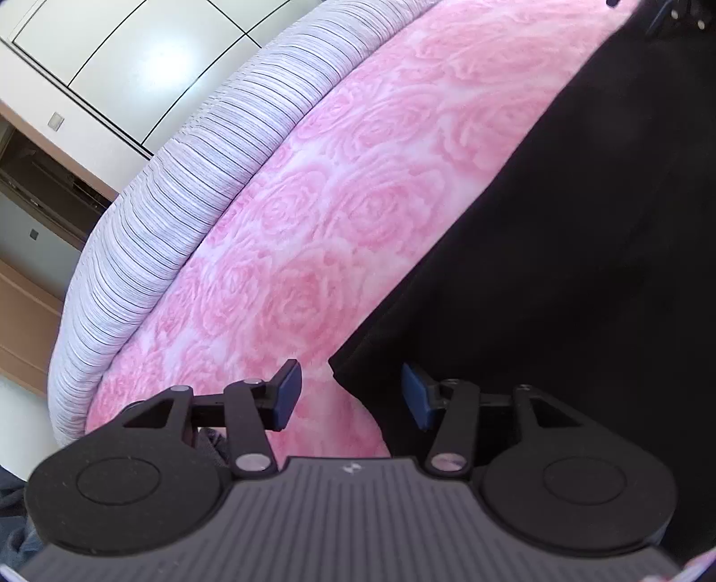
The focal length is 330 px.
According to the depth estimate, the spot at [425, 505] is 4.7 centimeters from the camera.
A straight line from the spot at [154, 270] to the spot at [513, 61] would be 51.2 centimeters long.
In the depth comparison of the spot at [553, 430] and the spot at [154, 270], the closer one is the spot at [553, 430].
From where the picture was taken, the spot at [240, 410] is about 8.4 centimeters away.
